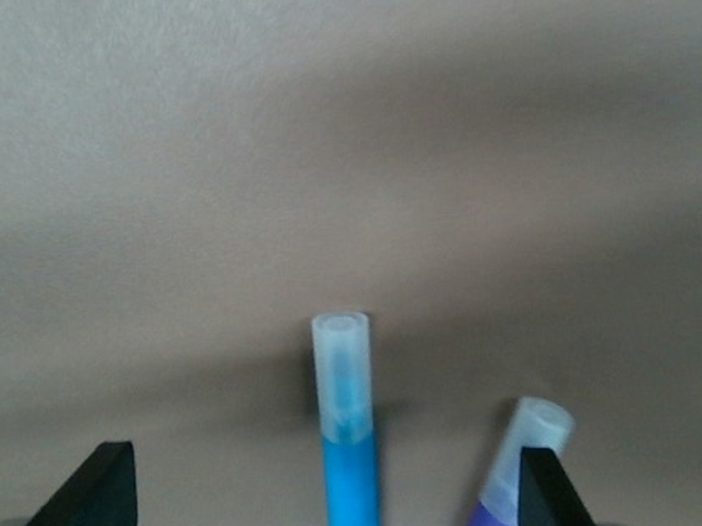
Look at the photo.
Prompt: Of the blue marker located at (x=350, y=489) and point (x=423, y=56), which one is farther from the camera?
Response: The blue marker located at (x=350, y=489)

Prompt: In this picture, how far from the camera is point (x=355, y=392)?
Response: 0.188 m

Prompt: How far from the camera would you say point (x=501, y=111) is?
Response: 0.168 m

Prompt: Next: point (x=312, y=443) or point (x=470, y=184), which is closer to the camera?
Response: Point (x=470, y=184)

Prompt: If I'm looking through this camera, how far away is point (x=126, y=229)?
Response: 0.185 m

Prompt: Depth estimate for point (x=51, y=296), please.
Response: 0.194 m

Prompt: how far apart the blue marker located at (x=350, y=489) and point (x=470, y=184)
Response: 0.096 m

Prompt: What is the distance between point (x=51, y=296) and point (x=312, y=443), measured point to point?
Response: 0.089 m

